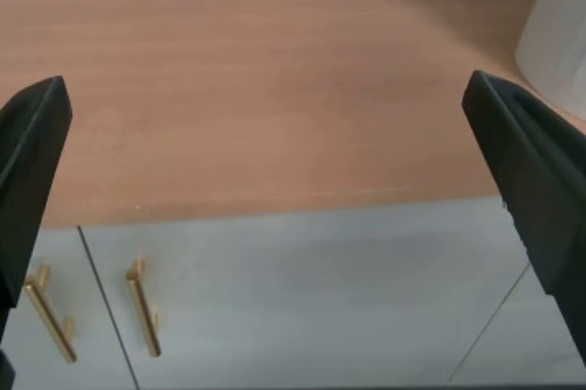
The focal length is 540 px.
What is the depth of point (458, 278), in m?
0.49
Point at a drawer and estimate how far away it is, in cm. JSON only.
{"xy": [339, 298], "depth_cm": 49.9}
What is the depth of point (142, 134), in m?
0.42
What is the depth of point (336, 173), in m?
0.39
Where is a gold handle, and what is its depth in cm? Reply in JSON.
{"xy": [61, 331], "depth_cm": 48.7}
